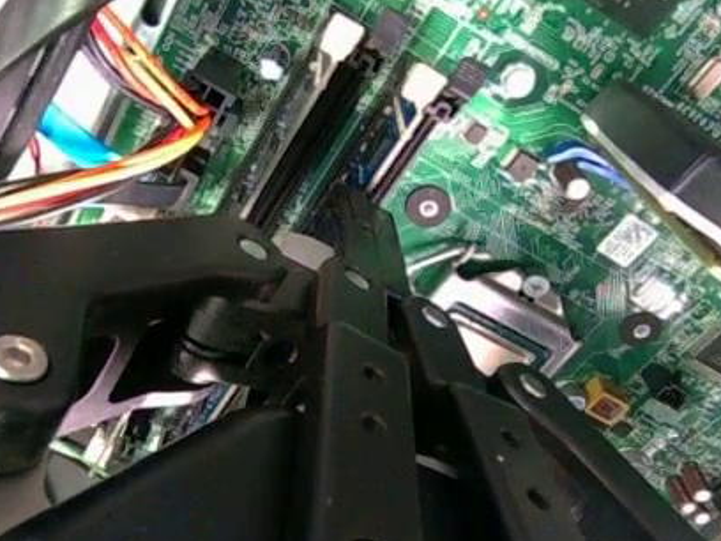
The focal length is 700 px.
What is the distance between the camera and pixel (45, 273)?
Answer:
8.5 cm
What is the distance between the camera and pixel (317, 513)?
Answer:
6.9 cm
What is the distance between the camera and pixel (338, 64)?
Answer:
15.6 cm
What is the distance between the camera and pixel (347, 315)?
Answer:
11.2 cm
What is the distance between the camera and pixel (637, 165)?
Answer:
12.3 cm
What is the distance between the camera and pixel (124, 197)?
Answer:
14.3 cm
